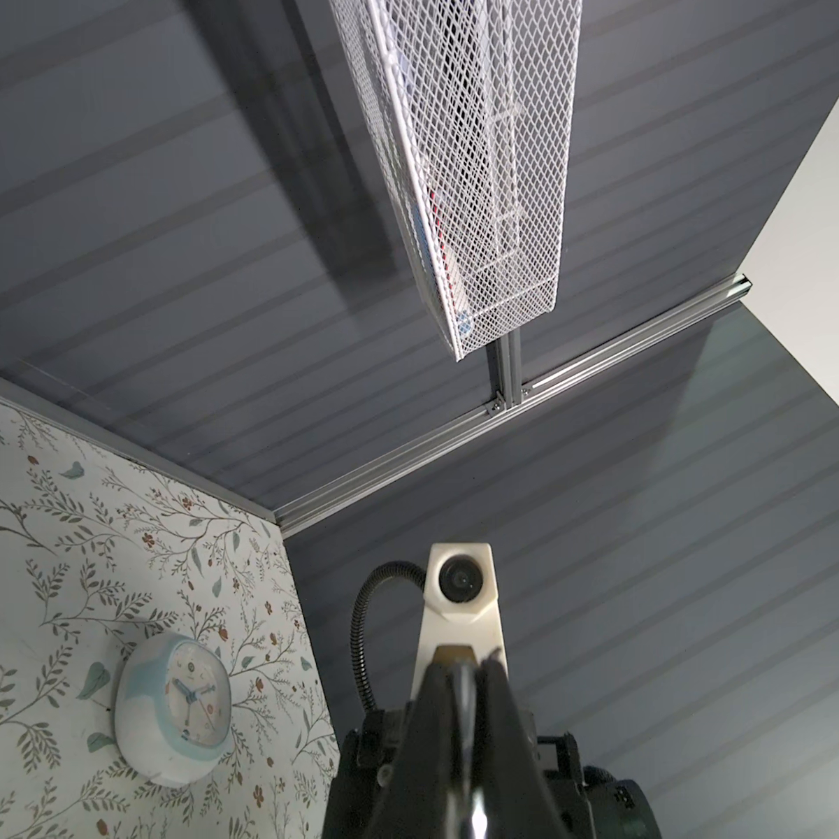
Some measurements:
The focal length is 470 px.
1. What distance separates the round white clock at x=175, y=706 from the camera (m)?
0.369 metres
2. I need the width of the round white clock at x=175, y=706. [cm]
9.6 centimetres
